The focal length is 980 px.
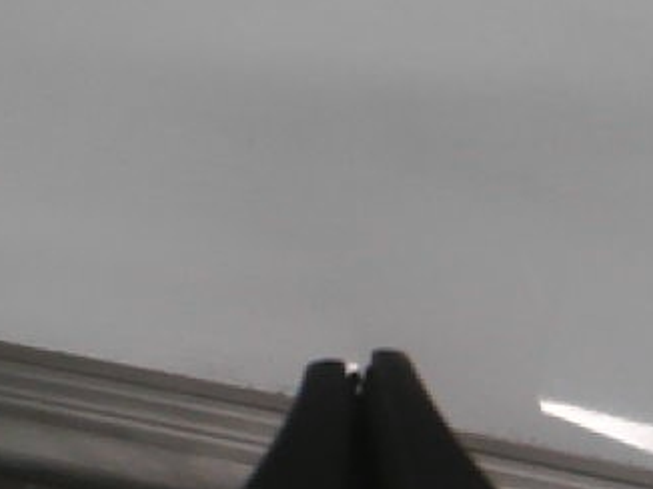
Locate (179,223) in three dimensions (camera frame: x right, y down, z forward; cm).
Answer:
(-3.2, -0.5, 21.7)

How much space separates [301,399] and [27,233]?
13.7cm

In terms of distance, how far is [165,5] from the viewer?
0.708 ft

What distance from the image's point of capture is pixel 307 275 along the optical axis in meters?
0.214

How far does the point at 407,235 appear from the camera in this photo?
8.25 inches

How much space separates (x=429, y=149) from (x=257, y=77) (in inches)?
1.61

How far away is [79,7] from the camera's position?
8.62 inches

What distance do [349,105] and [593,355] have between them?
74mm

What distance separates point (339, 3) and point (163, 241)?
6.5 cm

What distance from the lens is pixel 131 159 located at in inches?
8.58

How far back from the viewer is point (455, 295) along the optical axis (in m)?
0.209

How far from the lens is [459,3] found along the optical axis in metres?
0.205

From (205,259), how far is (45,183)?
4.0 centimetres

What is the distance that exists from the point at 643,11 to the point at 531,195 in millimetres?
45

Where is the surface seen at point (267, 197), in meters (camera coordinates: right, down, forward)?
(-0.013, -0.010, 0.214)

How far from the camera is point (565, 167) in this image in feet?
0.666

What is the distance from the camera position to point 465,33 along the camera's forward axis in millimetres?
206

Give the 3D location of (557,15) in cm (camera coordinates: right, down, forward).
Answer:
(4.9, -4.8, 20.3)
